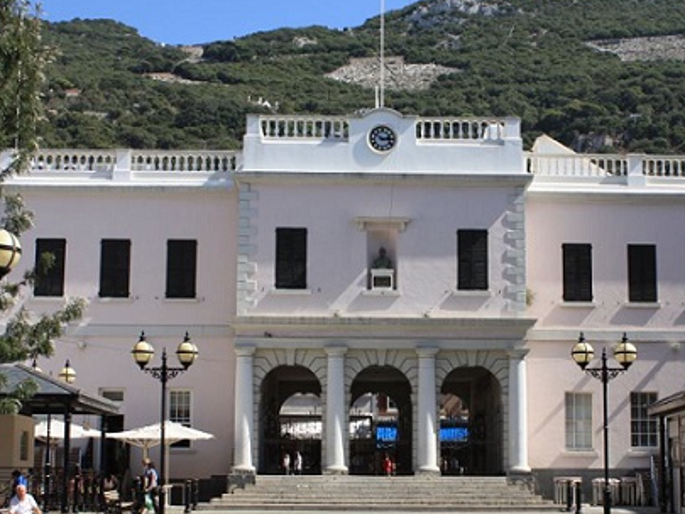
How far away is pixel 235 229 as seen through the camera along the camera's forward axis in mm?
42090

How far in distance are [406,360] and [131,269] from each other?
9.54m

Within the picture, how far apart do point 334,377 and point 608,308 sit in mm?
9484

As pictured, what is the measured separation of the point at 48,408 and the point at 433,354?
13.7 m

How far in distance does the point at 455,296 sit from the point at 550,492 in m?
7.09

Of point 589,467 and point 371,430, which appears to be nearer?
point 589,467

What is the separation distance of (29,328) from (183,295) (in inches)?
636

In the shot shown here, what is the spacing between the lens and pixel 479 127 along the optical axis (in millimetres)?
42335

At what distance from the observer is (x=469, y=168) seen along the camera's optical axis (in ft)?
136

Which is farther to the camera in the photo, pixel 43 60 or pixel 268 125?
pixel 268 125

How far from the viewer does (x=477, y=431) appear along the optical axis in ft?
149

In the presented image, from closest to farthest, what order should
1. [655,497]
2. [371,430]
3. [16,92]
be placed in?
[16,92] < [655,497] < [371,430]

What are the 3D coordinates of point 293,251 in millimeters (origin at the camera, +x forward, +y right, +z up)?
(40980, -1572, 187)

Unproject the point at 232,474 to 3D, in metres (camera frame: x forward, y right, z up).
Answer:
(38.94, -3.37, -6.67)

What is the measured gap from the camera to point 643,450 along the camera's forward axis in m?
41.2

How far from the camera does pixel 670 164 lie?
4401 centimetres

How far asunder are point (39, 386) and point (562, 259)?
65.7 feet

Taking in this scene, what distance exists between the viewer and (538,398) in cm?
4144

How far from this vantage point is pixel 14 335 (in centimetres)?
2564

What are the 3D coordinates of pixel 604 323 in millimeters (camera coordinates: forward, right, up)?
(41802, 8705, -2214)

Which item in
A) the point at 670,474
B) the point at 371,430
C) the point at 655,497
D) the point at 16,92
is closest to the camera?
the point at 16,92

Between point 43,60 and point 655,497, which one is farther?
point 655,497

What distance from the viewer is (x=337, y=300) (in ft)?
134
